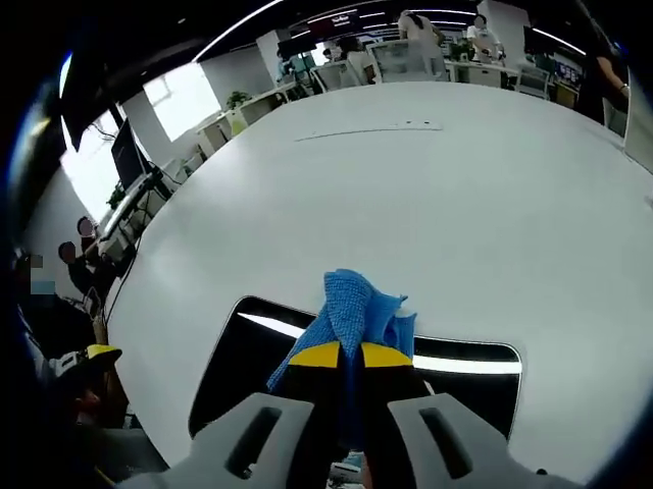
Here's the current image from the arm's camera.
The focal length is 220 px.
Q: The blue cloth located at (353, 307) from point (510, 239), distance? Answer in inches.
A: 6 in
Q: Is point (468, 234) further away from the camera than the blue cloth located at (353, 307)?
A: yep
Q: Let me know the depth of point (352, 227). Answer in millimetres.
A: 209 mm
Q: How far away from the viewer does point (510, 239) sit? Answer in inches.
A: 6 in
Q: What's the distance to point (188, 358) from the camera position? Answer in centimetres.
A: 16 cm
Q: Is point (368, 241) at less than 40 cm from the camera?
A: yep
